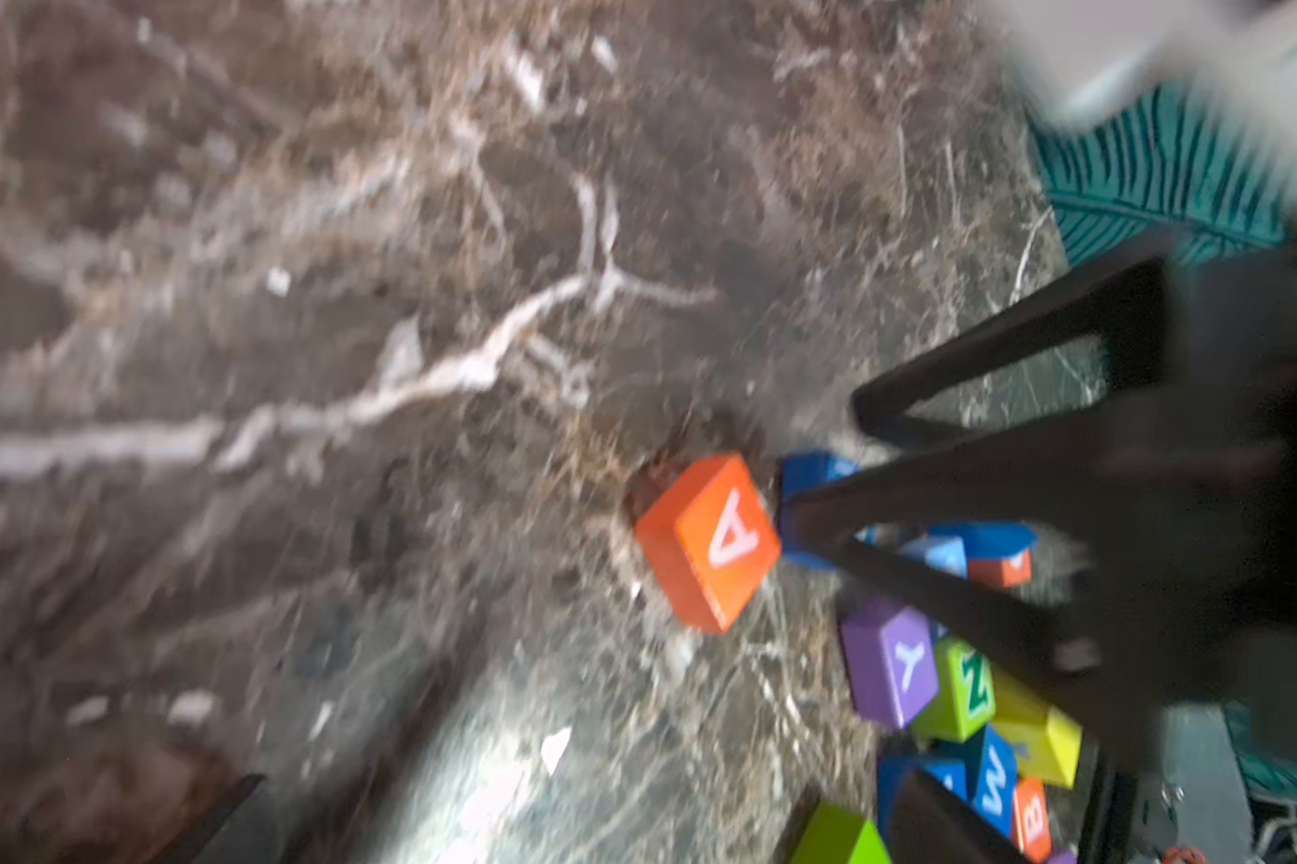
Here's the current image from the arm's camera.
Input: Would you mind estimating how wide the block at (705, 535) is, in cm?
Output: approximately 3.2 centimetres
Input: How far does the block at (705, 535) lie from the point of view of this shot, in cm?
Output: approximately 14.6 centimetres
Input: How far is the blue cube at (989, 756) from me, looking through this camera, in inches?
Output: approximately 8.7 inches
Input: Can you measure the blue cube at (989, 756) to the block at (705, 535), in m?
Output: approximately 0.162 metres
